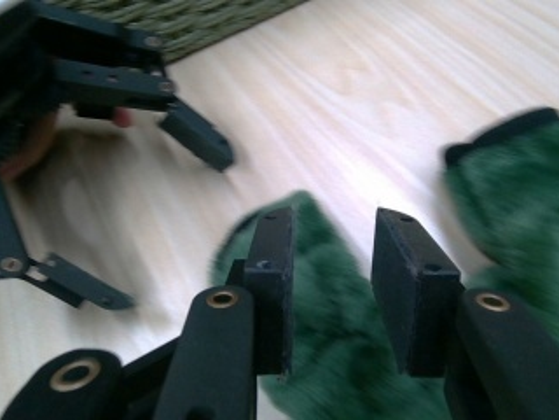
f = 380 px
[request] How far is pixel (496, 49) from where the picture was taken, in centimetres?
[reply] 22.2 cm
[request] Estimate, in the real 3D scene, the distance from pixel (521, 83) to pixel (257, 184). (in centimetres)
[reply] 15.9 cm
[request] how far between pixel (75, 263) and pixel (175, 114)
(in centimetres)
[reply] 9.3 cm
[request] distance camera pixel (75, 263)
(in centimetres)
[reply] 20.0 cm
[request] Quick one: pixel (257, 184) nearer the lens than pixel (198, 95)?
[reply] Yep
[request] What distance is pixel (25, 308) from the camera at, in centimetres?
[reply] 19.1 cm
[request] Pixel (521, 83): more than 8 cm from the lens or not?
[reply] Yep
